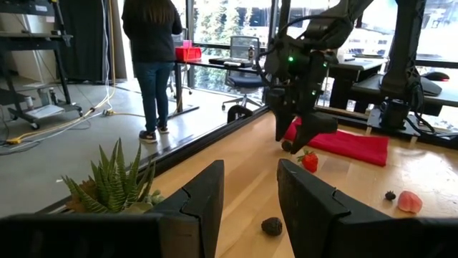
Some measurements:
If the small red strawberry at 309,158 gets towed away from the middle of the image, which side goes first, left or right?
Right.
If the items were numbered upward starting from the bottom of the picture, which of the small red strawberry at 309,158 or the dark berry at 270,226 gets the larger number?
The small red strawberry.
